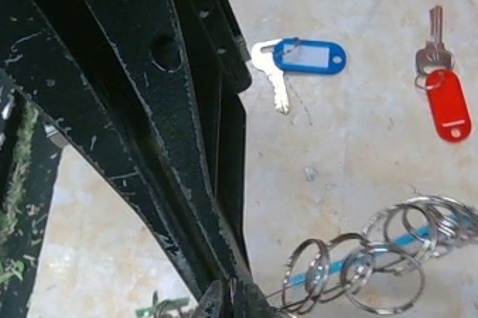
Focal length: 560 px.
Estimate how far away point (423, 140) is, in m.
0.35
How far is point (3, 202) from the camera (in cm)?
37.7
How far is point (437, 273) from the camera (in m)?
0.33
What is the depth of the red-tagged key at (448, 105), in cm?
36.6
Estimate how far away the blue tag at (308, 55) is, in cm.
36.6
